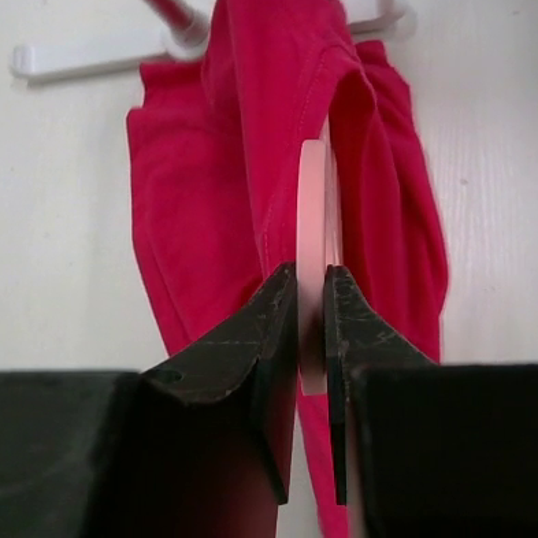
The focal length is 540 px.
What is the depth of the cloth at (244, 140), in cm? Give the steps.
Real size ≈ 24.8 cm
Edge pixels: (130, 146), (414, 132)
Size in the image = sqrt((414 - 130)^2 + (146 - 132)^2) = 284 px
Depth = focal length * real size / size in the image = 540 * 24.8 / 284 = 47.2 cm
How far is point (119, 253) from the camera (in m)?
0.468
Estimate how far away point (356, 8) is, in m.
0.447
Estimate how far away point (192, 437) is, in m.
0.047
